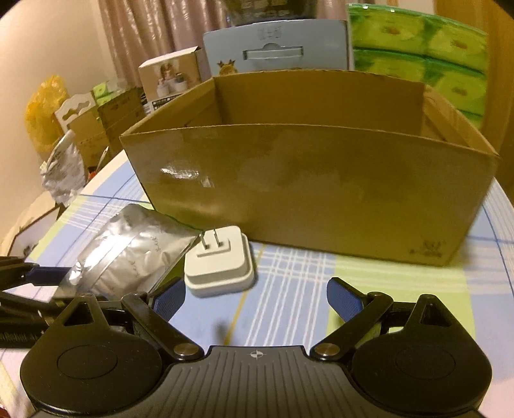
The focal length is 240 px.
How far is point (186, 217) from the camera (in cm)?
25.9
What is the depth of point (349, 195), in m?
0.17
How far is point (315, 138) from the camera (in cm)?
14.6
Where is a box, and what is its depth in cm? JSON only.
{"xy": [305, 193], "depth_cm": 18.3}
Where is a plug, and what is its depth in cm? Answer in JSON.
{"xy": [222, 267], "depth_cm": 20.1}
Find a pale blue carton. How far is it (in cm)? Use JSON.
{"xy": [276, 45], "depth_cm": 34.8}
